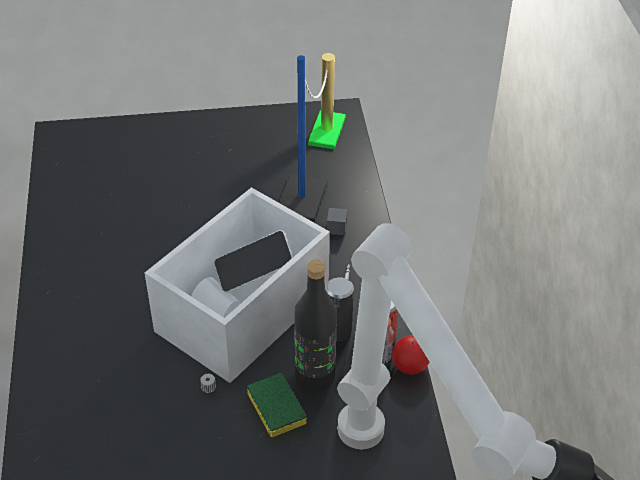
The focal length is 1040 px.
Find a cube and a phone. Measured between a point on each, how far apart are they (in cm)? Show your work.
Cube: at (337, 221), depth ≈ 221.5 cm
Phone: at (253, 261), depth ≈ 202.4 cm
Difference in the image plane ≈ 18.5 cm
Depth difference = 221.5 - 202.4 = 19.1 cm
Straight-line distance = √(difference in the image plane² + depth difference²) = √(18.5² + 19.1²) = 26.6 cm
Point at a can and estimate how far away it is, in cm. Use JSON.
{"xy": [344, 305], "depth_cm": 195.9}
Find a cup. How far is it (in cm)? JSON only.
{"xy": [215, 297], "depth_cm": 202.3}
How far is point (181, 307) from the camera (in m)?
1.913
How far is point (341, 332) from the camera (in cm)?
201.4
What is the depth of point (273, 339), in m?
2.028
